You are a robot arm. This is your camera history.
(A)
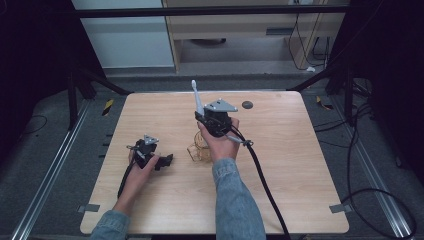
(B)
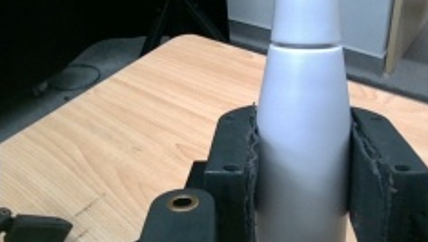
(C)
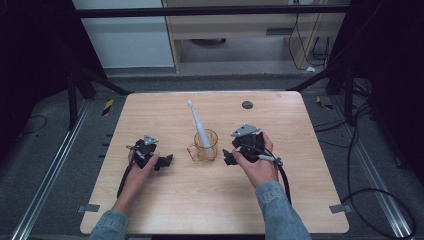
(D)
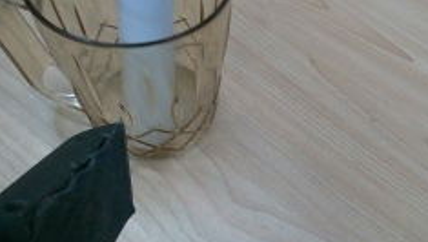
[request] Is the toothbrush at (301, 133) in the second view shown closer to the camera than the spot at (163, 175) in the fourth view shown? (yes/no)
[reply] Yes.
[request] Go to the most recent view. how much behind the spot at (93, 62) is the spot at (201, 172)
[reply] Around 3.1 inches.
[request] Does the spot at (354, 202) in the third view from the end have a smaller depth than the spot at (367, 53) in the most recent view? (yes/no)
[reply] Yes.
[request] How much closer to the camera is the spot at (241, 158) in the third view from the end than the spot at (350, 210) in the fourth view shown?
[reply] 5.2 inches.
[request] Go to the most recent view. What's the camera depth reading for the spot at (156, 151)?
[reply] Around 8.4 inches.
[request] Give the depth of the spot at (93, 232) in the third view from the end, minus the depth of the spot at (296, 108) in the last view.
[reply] 3.6 inches.
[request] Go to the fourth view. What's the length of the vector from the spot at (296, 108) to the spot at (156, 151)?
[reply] Around 3.5 inches.
